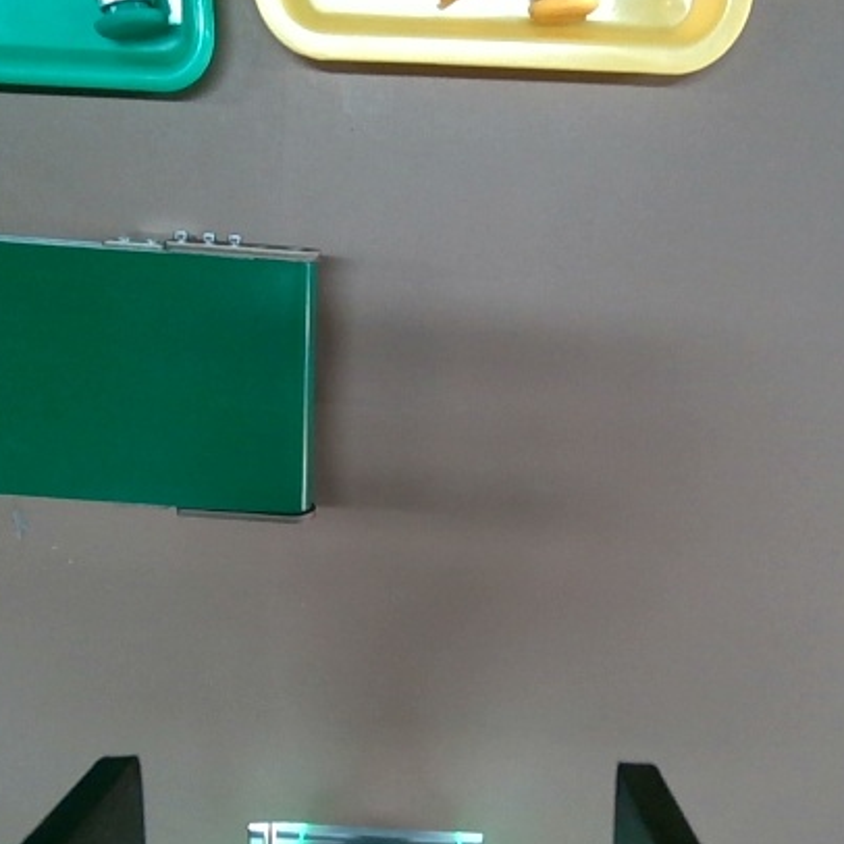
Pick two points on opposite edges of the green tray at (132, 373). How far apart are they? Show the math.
Real size ≈ 14.6 cm
Edges: (34, 493), (47, 242)
Apparent size = √((47 − 34)² + (493 − 242)²) = 251 px
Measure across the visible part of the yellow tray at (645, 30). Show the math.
Real size ≈ 25.0 cm
Edges: (273, 31), (741, 31)
Apparent size = 741 − 273 = 468 px
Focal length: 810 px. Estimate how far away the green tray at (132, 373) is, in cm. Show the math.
Distance = focal length × real size / apparent size = 810 × 14.6 / 251 = 47.1 cm
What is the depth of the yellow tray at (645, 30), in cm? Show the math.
Distance = focal length × real size / apparent size = 810 × 25.0 / 468 = 43.3 cm
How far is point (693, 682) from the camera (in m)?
0.613
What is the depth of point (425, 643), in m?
0.600
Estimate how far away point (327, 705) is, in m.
0.621
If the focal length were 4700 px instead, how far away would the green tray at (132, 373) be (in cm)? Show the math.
Distance = focal length × real size / apparent size = 4700 × 14.6 / 251 = 273.4 cm
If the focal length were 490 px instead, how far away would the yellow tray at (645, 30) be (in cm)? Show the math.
Distance = focal length × real size / apparent size = 490 × 25.0 / 468 = 26.2 cm
